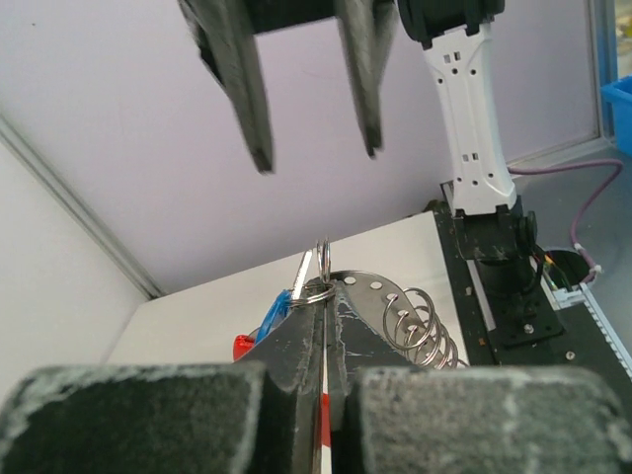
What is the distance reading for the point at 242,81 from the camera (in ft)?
0.39

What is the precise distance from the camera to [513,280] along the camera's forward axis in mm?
528

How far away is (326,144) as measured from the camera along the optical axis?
807 mm

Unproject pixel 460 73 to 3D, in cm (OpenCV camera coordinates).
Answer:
(14.5, -16.4, 42.0)

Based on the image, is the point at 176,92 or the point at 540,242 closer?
the point at 540,242

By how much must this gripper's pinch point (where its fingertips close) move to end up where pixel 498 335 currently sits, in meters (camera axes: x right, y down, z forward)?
(0.221, 0.103, 0.365)

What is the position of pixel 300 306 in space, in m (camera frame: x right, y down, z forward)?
(-0.004, 0.019, 0.117)

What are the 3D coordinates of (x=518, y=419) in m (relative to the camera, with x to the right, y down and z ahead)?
(0.015, 0.014, 0.031)

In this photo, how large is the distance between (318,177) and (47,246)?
550mm

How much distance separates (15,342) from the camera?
73.8 centimetres

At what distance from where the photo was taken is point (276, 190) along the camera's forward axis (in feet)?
2.86

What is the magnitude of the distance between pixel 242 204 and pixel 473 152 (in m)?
0.56

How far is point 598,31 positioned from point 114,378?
824mm

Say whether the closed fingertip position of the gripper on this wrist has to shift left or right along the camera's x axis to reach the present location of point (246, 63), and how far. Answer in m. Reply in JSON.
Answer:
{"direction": "left", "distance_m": 0.023}

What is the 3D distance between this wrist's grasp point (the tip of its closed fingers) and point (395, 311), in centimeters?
2.8

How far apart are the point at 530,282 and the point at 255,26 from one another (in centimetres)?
49.3

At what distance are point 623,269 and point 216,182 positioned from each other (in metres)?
0.71

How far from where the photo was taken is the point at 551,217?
63.3cm

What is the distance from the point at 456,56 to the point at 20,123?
82.6cm

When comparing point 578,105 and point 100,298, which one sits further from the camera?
point 100,298

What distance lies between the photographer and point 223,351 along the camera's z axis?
0.74 m

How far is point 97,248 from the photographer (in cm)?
95.6

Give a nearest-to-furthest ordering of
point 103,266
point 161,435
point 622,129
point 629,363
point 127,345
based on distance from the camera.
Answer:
1. point 161,435
2. point 629,363
3. point 622,129
4. point 127,345
5. point 103,266

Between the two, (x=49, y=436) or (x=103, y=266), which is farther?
(x=103, y=266)

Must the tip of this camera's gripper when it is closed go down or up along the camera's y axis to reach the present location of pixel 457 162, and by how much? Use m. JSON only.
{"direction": "up", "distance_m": 0.100}

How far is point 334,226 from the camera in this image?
35.97 inches

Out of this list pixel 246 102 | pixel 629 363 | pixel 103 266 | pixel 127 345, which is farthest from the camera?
pixel 103 266
